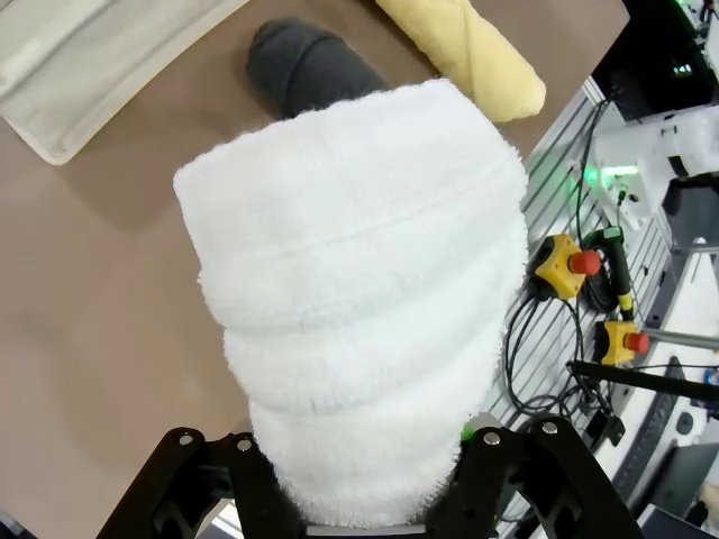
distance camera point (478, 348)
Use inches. 3.6in
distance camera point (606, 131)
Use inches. 26.4in
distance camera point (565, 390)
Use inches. 26.0in
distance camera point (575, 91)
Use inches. 18.6in
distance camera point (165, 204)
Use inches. 12.2in
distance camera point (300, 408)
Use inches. 3.2in
